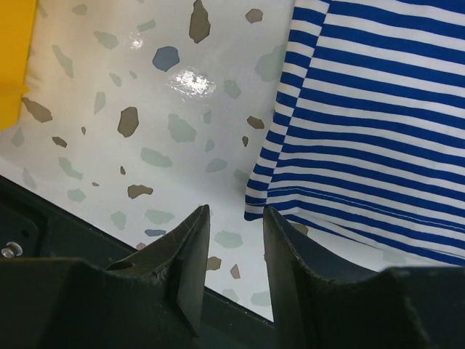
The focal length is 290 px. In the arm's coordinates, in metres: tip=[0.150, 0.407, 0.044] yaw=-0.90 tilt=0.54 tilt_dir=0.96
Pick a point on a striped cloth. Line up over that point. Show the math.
Striped cloth: at (360, 163)
Spot straight below the gripper: (242, 194)
Error right in the picture ≈ 0.067 m
Error up in the picture ≈ 0.021 m
Picture right, in the arm's axes = (cos(yaw), sin(yaw)) = (cos(-0.90), sin(-0.90)) = (0.622, -0.783)
Picture up, in the arm's axes = (-sin(yaw), cos(yaw)) = (0.783, 0.622)
Move = error right × picture right + error up × picture up = 0.067 × (0.622, -0.783) + 0.021 × (0.783, 0.622) = (0.058, -0.039) m
New position = tip + move = (0.150, 0.407) + (0.058, -0.039) = (0.208, 0.368) m
Distance to move = √(0.058² + (-0.039)²) = 0.070 m
Lined up already (within 0.02 m)? 0.070 ≥ 0.02, so no
